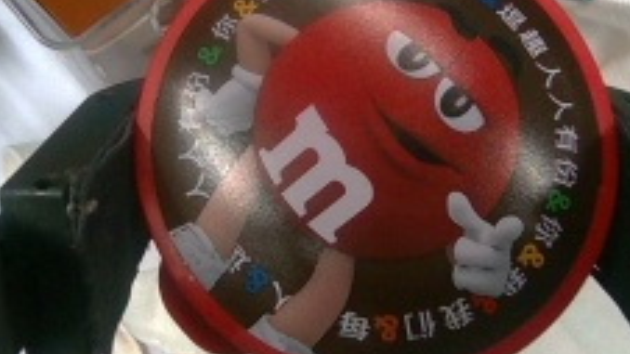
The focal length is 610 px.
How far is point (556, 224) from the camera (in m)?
0.080
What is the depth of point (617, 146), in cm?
8.2
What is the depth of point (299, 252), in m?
0.081
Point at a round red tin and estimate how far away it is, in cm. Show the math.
Position in the image: (380, 163)
Opposite edges: (137, 154), (611, 154)
Apparent size = 611 − 137 = 474 px
True size ≈ 6.4 cm
Distance = focal length × true size ÷ apparent size = 610 × 6.4 ÷ 474 = 8.2 cm
